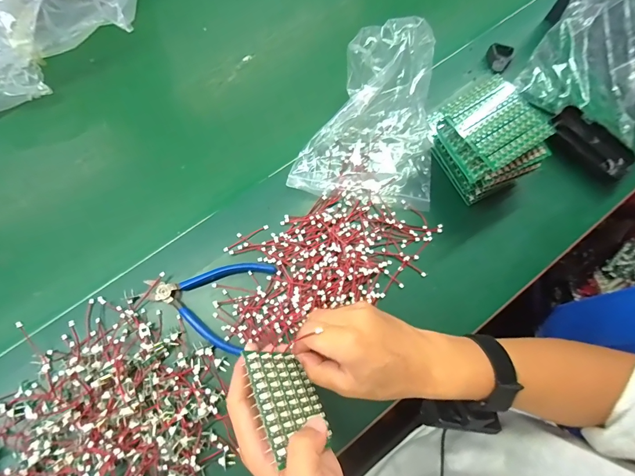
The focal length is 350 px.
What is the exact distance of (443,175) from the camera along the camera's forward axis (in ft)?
1.44

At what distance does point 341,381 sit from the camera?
27.7 cm

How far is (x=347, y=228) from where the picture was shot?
1.355 feet

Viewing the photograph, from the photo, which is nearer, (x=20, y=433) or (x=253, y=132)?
(x=20, y=433)

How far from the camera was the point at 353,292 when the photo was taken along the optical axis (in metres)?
0.39

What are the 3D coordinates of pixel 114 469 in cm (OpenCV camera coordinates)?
(-19.6, 22.5, 33.1)

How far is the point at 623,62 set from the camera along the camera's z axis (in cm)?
43.8

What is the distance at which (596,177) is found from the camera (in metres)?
0.43

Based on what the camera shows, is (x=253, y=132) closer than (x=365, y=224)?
No

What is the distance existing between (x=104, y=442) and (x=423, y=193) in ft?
1.42

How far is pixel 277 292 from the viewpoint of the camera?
39.1 centimetres

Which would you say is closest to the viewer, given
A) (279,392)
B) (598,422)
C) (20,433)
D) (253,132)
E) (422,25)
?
(279,392)

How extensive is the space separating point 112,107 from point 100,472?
475mm

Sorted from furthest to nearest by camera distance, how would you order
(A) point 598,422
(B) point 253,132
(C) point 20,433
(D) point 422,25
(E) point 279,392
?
(B) point 253,132 → (D) point 422,25 → (C) point 20,433 → (A) point 598,422 → (E) point 279,392

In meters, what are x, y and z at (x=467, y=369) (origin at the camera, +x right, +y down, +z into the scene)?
(0.121, 0.106, 0.275)

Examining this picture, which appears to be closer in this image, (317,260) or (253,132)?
(317,260)

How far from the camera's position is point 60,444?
1.104 feet

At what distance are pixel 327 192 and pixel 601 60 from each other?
1.296ft

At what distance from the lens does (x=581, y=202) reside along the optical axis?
430 mm

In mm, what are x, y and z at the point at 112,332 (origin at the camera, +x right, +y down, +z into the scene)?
(-220, 103, 374)

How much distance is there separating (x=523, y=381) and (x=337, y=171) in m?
0.30

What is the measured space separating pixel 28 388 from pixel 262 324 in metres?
0.24

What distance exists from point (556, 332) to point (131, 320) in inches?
28.78
